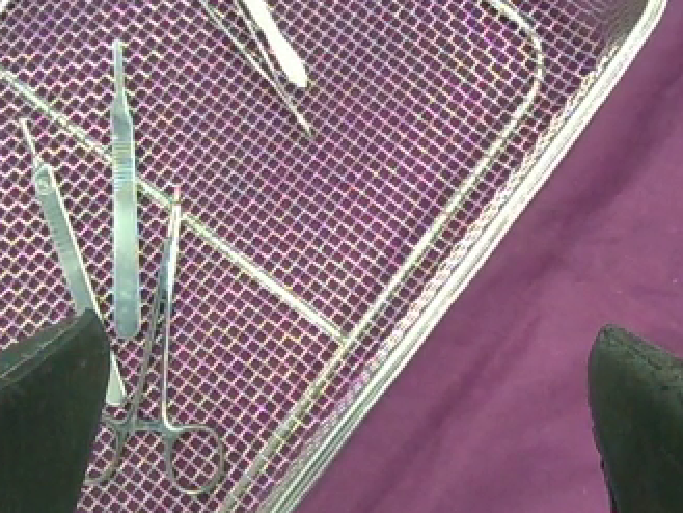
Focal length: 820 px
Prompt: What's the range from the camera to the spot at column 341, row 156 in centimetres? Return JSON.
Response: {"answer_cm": 34.7}

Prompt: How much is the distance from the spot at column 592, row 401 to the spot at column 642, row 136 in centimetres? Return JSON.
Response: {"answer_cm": 22.7}

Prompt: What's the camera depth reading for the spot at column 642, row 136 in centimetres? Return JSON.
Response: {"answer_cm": 34.3}

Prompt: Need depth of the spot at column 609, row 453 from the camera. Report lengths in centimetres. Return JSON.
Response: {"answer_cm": 13.7}

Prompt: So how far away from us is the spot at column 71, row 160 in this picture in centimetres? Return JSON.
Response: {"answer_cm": 34.7}

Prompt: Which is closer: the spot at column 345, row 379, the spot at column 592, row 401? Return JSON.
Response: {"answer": "spot at column 592, row 401"}

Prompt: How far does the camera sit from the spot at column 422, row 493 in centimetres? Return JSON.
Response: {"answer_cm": 33.1}

